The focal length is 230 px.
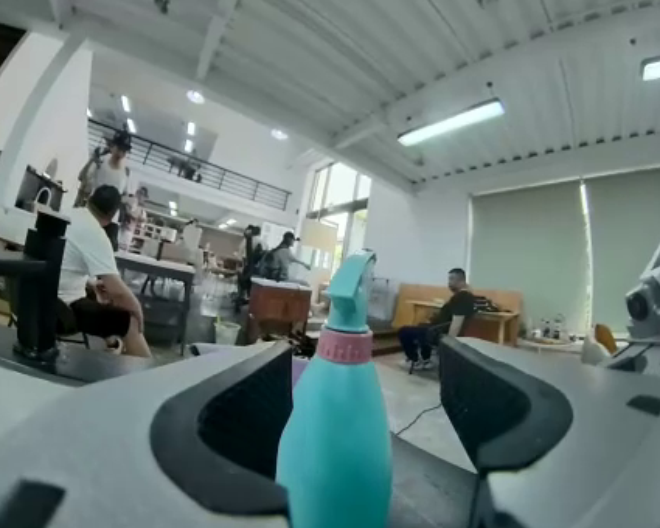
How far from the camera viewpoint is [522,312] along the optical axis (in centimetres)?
259.2

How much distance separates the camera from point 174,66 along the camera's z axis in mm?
1741

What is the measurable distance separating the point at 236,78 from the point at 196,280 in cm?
228.1

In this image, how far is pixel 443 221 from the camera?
3.58m

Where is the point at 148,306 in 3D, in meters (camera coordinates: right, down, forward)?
(-1.679, 0.442, 1.956)

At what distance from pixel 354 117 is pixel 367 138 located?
479 millimetres

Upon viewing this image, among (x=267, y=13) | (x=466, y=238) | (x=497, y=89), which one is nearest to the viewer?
(x=267, y=13)

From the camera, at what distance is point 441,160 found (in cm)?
311.3

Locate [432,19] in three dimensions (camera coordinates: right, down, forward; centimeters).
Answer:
(72.1, -180.6, 106.2)

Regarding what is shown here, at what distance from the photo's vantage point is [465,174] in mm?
3251

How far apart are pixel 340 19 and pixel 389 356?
3713mm

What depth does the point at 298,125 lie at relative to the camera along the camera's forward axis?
8.710 feet

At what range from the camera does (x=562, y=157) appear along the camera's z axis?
6.634 feet

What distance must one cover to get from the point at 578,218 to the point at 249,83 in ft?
14.74

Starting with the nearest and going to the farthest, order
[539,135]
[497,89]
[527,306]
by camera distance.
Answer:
1. [497,89]
2. [539,135]
3. [527,306]

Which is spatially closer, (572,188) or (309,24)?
(309,24)

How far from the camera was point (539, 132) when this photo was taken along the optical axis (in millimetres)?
1874

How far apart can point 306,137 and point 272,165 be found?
2.19 m

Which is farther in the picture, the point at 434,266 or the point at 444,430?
the point at 434,266

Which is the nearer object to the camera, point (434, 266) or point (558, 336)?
point (558, 336)

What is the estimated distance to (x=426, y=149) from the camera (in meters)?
2.92

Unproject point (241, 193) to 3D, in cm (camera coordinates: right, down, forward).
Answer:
(-189.5, -144.0, 470.1)

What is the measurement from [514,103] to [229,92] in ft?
10.34
